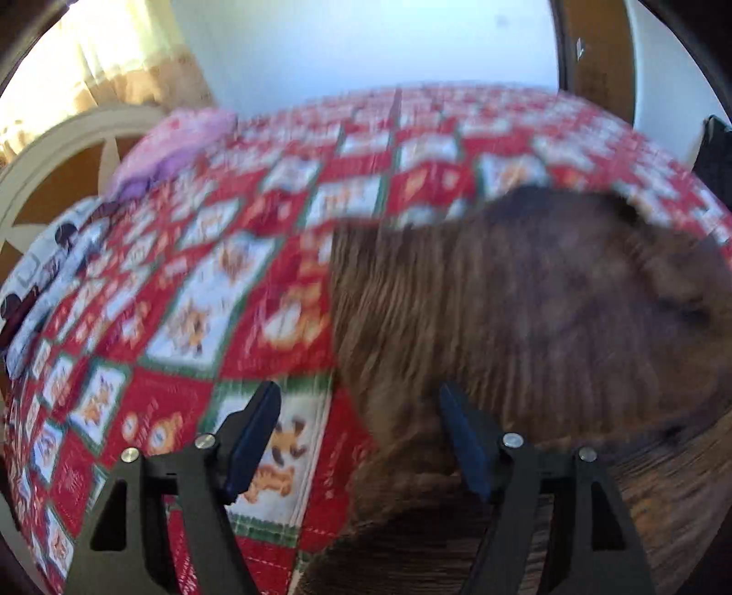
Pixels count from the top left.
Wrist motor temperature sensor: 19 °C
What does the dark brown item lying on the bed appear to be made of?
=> Soft fabric
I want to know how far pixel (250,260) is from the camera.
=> 243 millimetres
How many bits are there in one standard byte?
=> Eight bits
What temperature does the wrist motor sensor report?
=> The wrist motor sensor reports a temperature of 19 °C.
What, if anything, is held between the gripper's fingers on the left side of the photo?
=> Nothing is held between the gripper's fingers on the left.
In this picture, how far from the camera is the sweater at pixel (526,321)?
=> 129 millimetres
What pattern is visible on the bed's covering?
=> The covering has a pattern of red and white squares with green borders and small printed figures.
